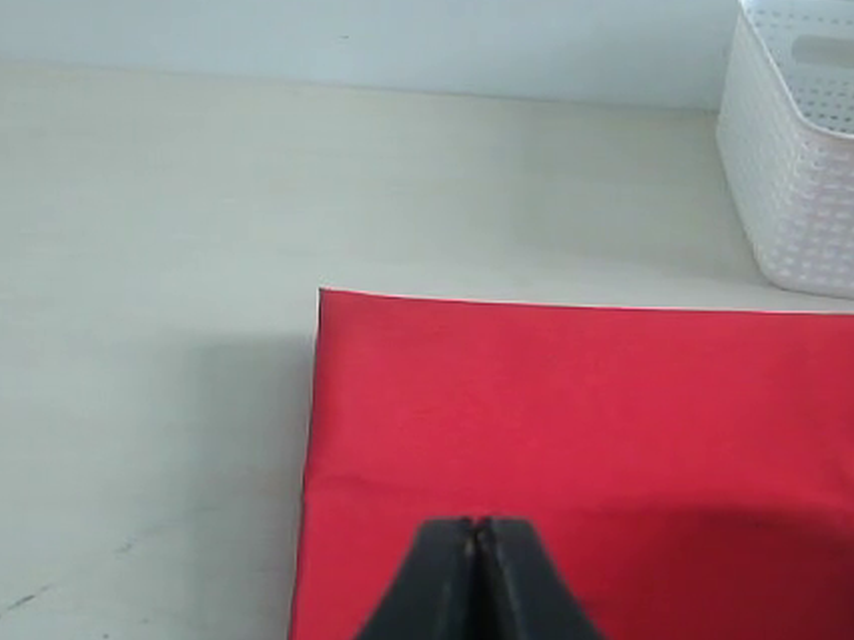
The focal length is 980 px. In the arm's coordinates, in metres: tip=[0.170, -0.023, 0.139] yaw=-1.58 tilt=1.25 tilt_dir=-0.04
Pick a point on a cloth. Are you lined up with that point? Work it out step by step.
Cloth: pixel (638, 412)
Spot straight below the gripper: below the picture
Offset right in the picture: about 0.077 m
Offset up in the picture: about 0.205 m
Picture right, in the arm's axes = (cos(yaw), sin(yaw)) = (cos(-1.58), sin(-1.58)) = (-0.009, -1.000)
Picture up, in the arm's axes = (-sin(yaw), cos(yaw)) = (1.000, -0.009)
Move = offset right * picture right + offset up * picture up = 0.077 * (-0.009, -1.000) + 0.205 * (1.000, -0.009) = (0.204, -0.079) m
Target = tip + move = (0.170, -0.023) + (0.204, -0.079) = (0.374, -0.102) m
Length of the move = sqrt(0.204^2 + (-0.079)^2) = 0.219 m
Lined up (within 0.02 m)? 0.219 >= 0.02, so no
